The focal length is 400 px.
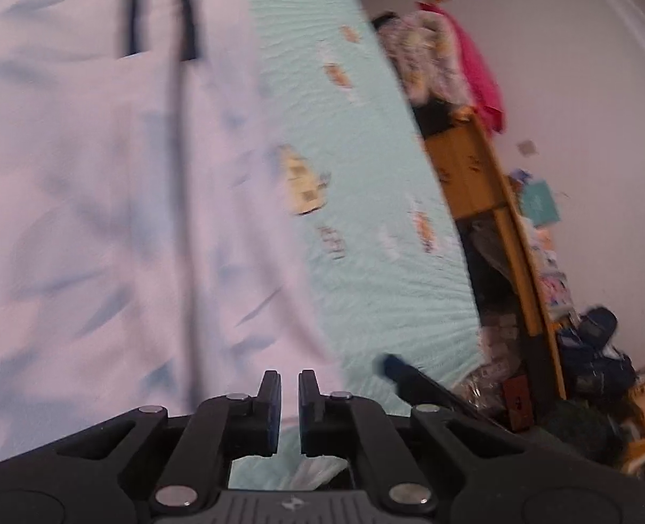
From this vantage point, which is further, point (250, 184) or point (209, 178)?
point (250, 184)

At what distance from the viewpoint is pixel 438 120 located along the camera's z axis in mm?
1671

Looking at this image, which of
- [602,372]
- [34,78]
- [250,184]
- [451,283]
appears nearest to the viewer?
[34,78]

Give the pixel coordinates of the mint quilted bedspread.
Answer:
[352,146]

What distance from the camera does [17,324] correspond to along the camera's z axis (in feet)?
0.369

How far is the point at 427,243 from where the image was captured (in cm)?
73.6

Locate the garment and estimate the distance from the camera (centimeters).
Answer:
(75, 221), 14.9 centimeters

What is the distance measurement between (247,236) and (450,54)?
178.6 cm

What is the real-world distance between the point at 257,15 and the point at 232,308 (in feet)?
1.306

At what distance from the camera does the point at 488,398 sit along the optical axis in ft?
5.233

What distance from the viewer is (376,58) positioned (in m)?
1.051

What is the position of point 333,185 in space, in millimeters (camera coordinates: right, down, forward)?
(12, -84, 431)

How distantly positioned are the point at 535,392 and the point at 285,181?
1558 mm

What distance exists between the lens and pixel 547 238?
1905mm

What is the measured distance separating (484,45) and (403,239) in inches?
88.94

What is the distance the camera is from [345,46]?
78.9cm

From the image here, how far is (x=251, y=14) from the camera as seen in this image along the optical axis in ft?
1.353

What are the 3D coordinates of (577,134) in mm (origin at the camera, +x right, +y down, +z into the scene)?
(1461, -742, 1846)

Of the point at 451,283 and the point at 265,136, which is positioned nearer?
the point at 265,136
